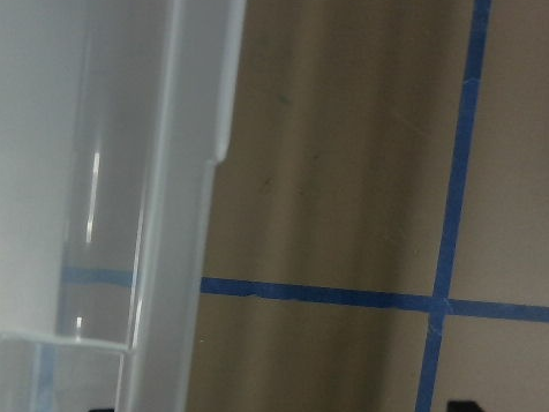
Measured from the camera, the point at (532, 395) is 35.0 centimeters away.
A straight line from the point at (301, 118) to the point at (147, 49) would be 9.7 centimeters long.
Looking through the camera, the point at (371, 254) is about 33.1 centimeters away.
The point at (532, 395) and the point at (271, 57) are 26.8 centimeters apart.
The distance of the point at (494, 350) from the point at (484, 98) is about 15.6 centimeters.
